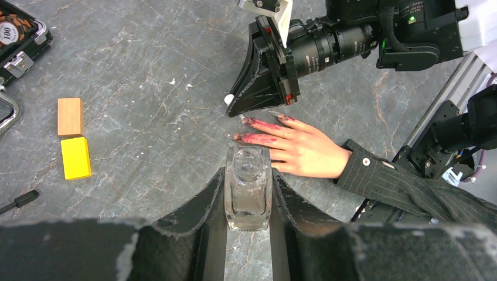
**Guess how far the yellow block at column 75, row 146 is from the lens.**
Looks like 31.2 centimetres.

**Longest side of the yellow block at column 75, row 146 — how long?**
Probably 5.1 centimetres.

